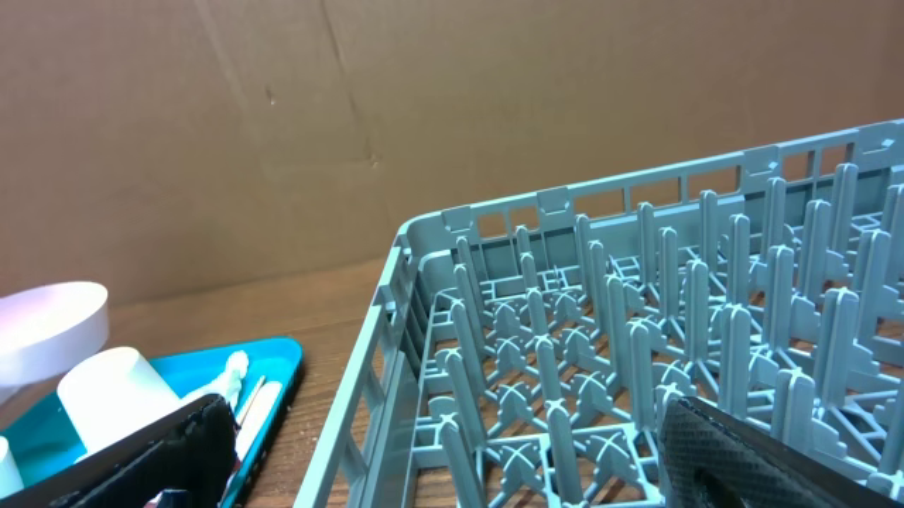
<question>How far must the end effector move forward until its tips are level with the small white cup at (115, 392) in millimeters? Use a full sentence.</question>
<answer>Ignoring sideways offset, the small white cup at (115, 392) is ahead of the fingertips along the tool axis by 203 mm.</answer>
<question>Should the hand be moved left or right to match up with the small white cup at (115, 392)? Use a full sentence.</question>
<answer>Horizontally, the small white cup at (115, 392) is offset from the gripper to the left.</answer>
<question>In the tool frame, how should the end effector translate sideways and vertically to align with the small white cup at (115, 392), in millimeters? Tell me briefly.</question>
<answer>Move the gripper 261 mm left and 176 mm down.</answer>
